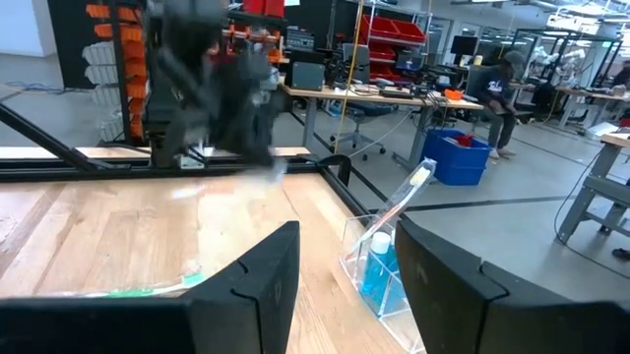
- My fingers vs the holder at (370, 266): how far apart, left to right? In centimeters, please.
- right by 6.1cm
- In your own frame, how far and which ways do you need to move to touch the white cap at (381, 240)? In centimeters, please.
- right by 7.4cm, down by 16.6cm, forward by 26.6cm
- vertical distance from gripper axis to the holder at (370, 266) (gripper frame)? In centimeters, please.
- down by 20.4cm
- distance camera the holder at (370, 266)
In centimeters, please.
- 42.5cm
